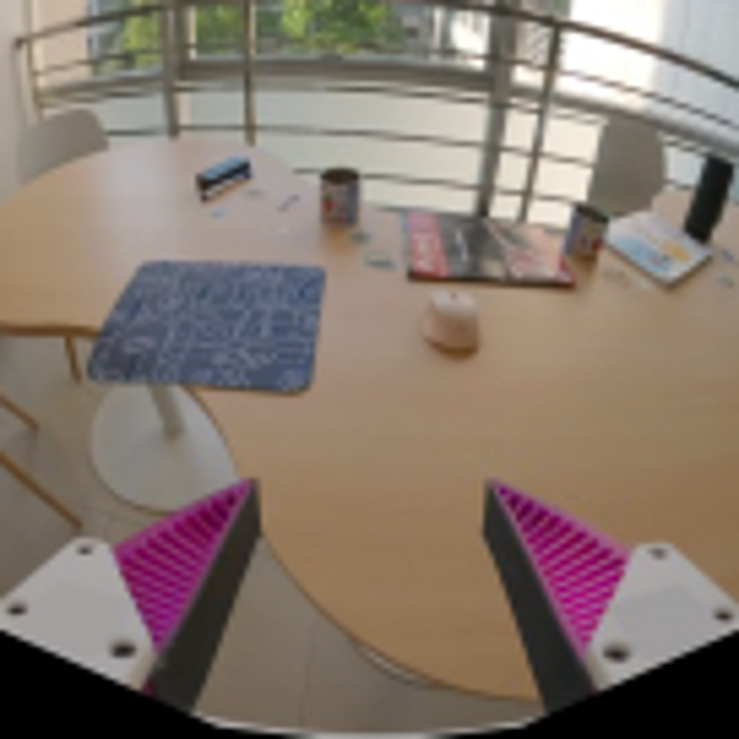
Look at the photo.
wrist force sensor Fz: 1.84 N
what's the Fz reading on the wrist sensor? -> The wrist force sensor reads 1.84 N on Fz.
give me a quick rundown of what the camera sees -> A gripper with two magenta ribbed fingers is open over a light table with curved edges. On the table are a blue patterned mat, a pale computer mouse, a magazine, a couple of cans or cups and a few other small items. Behind it are a couple of chairs, a metal railing and windows with greenery outside.
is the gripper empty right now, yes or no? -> Yes, there's nothing between the fingers.
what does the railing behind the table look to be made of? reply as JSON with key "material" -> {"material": "metal"}
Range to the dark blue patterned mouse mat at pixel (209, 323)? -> 60.1 centimetres
